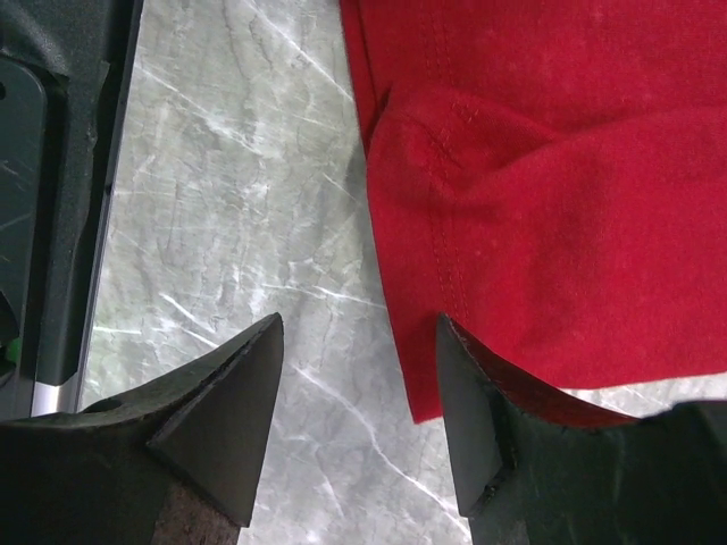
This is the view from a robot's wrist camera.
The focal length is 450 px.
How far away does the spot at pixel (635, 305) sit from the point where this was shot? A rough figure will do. About 16 centimetres.
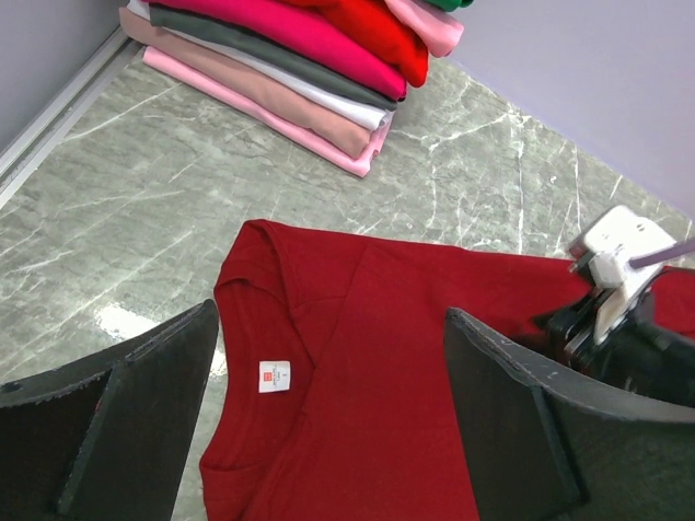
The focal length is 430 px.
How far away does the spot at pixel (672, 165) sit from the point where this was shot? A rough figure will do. About 62 centimetres.
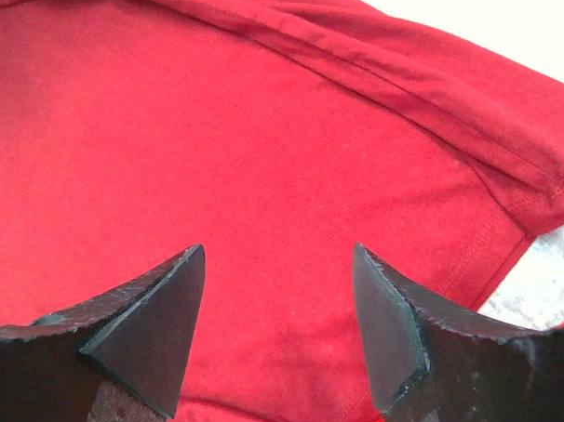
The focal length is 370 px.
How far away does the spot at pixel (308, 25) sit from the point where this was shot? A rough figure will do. About 26 centimetres.
